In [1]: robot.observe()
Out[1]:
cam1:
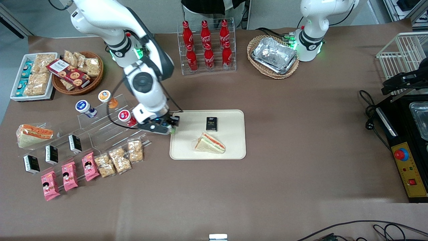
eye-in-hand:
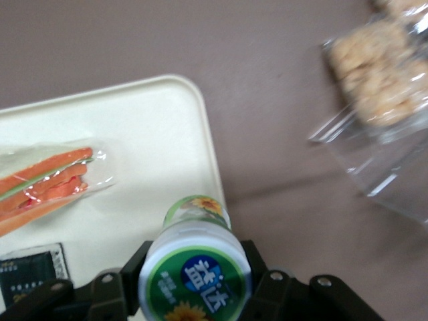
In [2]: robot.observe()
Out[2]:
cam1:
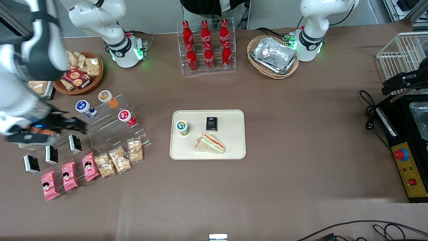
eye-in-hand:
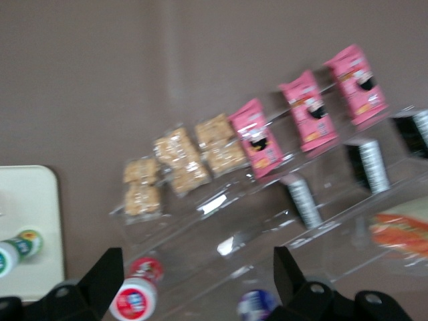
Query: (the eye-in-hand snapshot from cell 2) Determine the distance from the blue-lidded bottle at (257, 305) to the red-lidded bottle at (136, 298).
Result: 157 millimetres
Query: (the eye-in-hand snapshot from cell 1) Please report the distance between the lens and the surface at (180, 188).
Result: 275 millimetres
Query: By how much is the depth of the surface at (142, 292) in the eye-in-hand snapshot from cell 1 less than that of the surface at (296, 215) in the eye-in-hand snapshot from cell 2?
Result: 262 millimetres
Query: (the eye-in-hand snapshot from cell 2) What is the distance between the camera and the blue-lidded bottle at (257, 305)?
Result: 328 millimetres
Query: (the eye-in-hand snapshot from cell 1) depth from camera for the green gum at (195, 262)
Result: 114 millimetres
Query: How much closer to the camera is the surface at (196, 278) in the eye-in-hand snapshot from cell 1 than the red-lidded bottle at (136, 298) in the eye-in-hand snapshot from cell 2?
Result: 221 millimetres
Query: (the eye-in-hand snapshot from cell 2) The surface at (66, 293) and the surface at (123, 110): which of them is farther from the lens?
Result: The surface at (123, 110)
